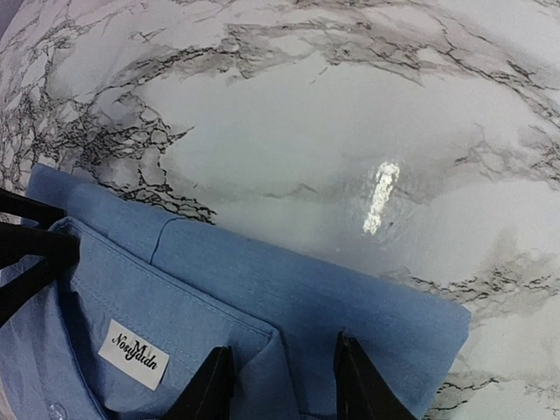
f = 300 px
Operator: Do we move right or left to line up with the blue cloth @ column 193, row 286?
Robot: left
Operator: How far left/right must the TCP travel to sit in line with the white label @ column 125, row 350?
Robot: left by 64 millimeters
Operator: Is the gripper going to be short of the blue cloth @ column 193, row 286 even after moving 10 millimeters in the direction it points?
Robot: yes
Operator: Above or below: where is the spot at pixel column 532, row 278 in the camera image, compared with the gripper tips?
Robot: above
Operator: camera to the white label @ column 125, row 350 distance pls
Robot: 109 millimeters
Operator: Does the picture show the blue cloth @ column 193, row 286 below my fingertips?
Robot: no
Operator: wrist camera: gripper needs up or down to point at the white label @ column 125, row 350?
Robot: down
